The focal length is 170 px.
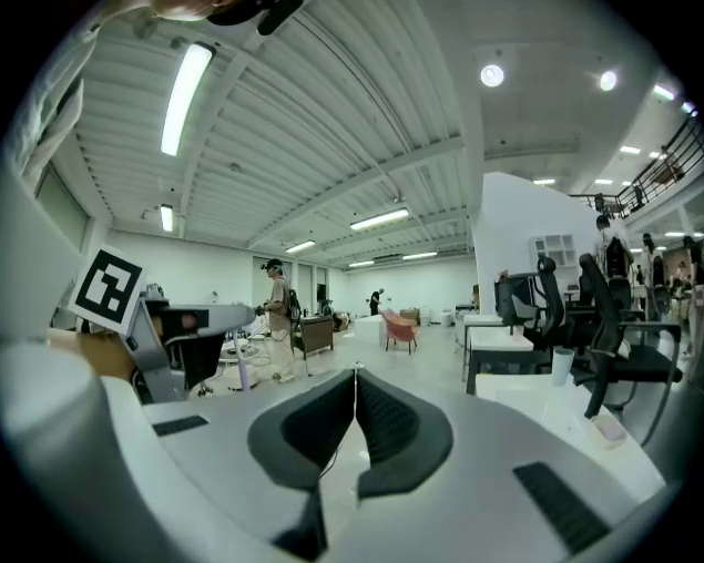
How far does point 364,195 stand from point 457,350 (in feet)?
11.410

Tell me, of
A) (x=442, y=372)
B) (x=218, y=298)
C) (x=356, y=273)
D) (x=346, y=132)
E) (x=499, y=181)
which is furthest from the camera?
(x=356, y=273)

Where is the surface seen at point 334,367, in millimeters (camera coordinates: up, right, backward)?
(-1462, -308, -2648)

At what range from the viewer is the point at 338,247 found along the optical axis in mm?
5145

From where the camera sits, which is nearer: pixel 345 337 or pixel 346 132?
pixel 346 132

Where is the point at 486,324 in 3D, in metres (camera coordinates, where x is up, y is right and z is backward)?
(-0.486, 1.554, -1.589)

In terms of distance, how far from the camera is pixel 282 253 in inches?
206.64

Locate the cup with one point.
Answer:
[564, 366]

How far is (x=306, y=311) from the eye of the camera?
355.6 centimetres

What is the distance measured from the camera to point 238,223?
339.6 cm

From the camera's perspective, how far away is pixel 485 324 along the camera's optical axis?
159.7 cm

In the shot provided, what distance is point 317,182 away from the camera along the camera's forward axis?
2.359 meters

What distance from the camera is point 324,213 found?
10.847 ft

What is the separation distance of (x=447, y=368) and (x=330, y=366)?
193.7cm

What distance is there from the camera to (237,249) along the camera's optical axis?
460.1 cm

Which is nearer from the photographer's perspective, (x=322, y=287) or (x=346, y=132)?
(x=346, y=132)

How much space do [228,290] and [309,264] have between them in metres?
2.671

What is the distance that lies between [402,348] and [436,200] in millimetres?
3172
